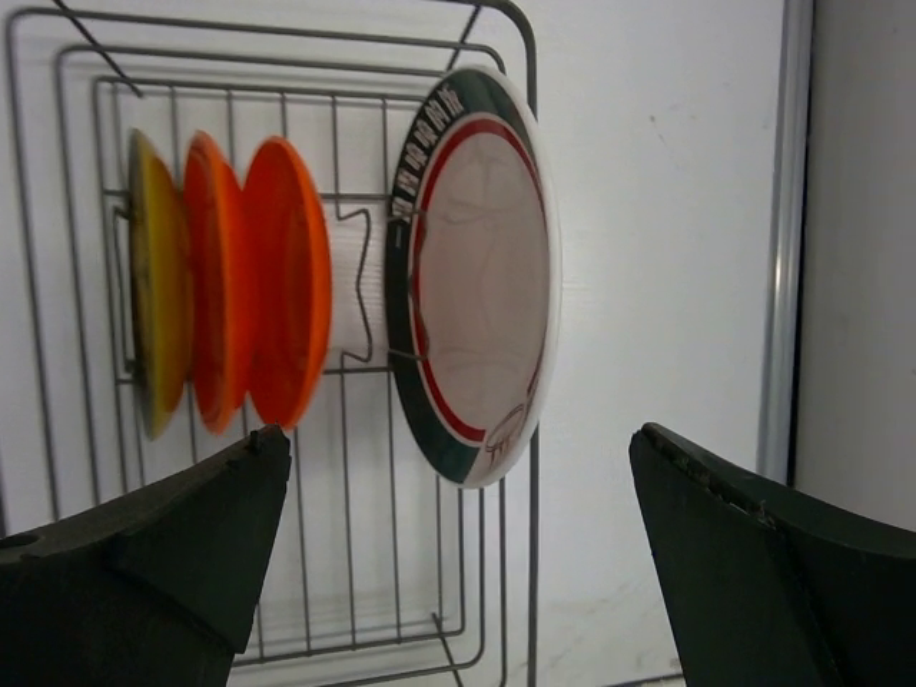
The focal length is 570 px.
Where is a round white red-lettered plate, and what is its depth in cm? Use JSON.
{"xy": [473, 249], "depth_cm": 26.5}
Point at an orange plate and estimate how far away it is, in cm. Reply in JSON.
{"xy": [278, 163], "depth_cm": 26.6}
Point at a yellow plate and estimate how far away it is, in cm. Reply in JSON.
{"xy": [161, 271], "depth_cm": 22.0}
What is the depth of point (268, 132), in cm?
34.8
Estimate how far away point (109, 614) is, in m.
0.073
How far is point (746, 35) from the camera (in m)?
0.420
